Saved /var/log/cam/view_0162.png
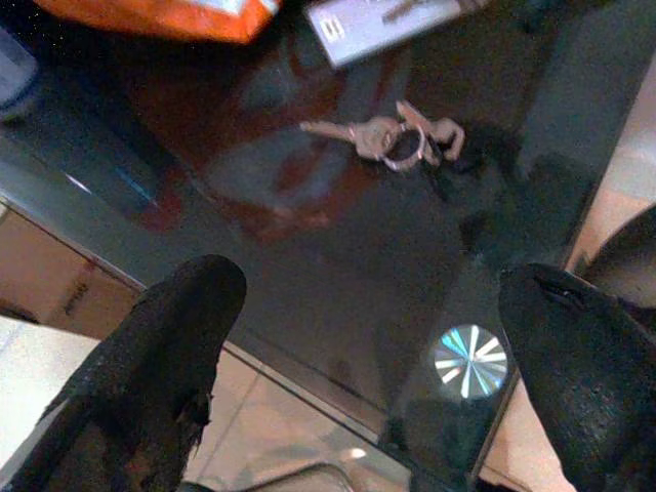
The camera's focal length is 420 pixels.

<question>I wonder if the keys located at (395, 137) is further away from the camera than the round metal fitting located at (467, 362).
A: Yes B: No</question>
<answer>A: Yes</answer>
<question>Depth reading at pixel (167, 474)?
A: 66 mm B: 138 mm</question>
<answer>A: 66 mm</answer>
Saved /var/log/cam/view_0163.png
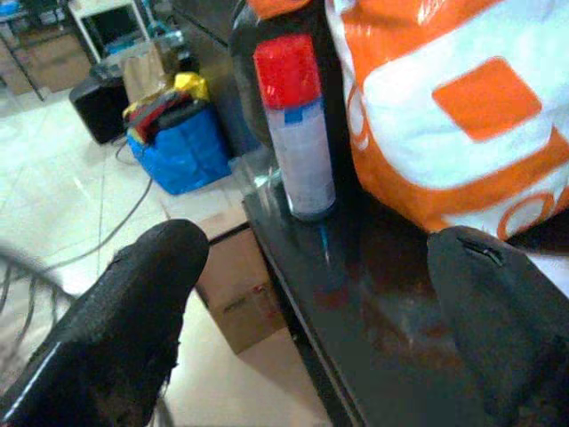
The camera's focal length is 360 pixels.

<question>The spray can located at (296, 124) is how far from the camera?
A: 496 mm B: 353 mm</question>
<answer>B: 353 mm</answer>
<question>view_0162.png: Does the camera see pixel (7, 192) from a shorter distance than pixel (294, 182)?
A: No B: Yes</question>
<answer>A: No</answer>
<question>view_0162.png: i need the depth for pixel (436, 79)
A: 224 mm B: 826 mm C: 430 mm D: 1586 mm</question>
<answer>A: 224 mm</answer>
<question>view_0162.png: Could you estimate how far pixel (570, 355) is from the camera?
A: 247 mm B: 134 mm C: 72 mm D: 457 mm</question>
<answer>C: 72 mm</answer>
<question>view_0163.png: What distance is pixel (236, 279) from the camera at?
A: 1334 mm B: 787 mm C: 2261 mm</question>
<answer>B: 787 mm</answer>
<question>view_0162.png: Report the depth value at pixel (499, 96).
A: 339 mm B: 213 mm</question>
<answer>B: 213 mm</answer>
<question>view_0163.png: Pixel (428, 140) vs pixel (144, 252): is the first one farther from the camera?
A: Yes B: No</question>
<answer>A: Yes</answer>
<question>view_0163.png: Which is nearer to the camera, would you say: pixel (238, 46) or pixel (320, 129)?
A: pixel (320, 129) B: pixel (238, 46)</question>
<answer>A: pixel (320, 129)</answer>
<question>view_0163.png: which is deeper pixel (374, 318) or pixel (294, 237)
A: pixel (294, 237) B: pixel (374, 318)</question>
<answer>A: pixel (294, 237)</answer>
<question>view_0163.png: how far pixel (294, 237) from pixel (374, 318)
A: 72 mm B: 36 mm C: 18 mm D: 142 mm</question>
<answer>D: 142 mm</answer>
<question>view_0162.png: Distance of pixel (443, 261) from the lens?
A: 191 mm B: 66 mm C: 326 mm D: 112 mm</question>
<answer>A: 191 mm</answer>
